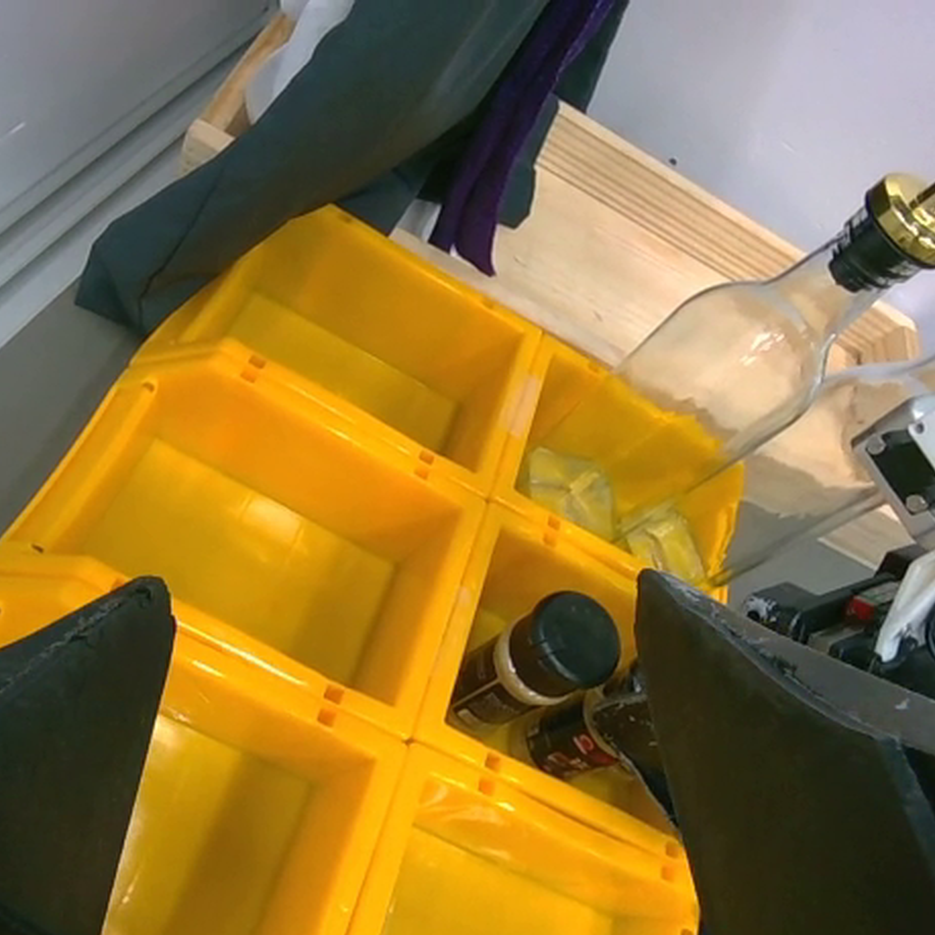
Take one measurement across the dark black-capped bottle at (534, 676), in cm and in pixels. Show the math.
True size ≈ 3.7 cm
Edge pixels: (511, 626), (548, 706)
Size in pixels = √((548 − 511)² + (706 − 626)²) = 88 px
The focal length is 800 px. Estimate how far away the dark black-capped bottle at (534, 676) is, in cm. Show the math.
Depth = focal length × true size ÷ size in pixels = 800 × 3.7 ÷ 88 = 33.6 cm
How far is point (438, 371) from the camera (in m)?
0.475
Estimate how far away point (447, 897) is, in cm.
35.9
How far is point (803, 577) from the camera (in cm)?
55.3
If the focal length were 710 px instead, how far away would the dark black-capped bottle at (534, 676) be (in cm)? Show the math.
Depth = focal length × true size ÷ size in pixels = 710 × 3.7 ÷ 88 = 29.9 cm
